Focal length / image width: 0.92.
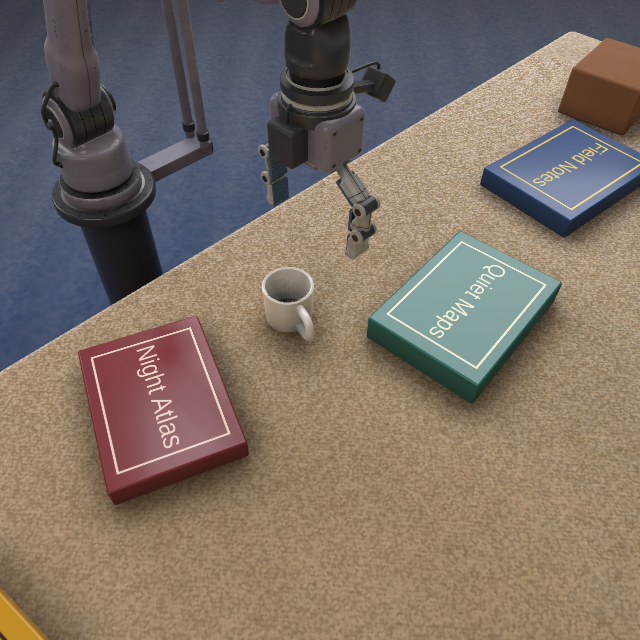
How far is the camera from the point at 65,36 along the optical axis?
2.475 feet

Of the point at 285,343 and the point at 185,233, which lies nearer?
the point at 285,343

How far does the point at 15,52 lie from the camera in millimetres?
3205

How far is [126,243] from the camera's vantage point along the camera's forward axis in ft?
3.410

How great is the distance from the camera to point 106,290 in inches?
44.99

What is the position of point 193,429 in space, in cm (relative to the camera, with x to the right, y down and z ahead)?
(-13.9, 12.0, 65.3)

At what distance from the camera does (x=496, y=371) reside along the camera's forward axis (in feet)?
2.391

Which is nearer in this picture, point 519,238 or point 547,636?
point 547,636

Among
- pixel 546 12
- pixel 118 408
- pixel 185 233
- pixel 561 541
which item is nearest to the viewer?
pixel 561 541

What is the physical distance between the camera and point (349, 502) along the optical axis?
0.632 meters

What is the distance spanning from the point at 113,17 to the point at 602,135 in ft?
10.944

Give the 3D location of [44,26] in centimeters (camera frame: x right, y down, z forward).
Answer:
(-157.9, -168.2, 341.2)

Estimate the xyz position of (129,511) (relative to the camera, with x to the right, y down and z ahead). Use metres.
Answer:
(-0.199, 0.200, 0.623)

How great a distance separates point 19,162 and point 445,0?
2.711m

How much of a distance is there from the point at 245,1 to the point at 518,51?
5.482ft

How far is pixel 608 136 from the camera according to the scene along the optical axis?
3.575 feet

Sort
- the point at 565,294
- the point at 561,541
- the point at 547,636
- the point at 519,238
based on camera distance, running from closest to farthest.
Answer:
the point at 547,636 → the point at 561,541 → the point at 565,294 → the point at 519,238

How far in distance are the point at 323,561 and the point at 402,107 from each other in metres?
2.653

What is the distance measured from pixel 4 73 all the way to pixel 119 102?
702mm

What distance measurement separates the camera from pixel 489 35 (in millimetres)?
3402

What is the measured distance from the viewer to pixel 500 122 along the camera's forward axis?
1116 mm

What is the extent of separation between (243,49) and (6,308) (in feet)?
6.578

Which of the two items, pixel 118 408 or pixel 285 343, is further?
pixel 285 343
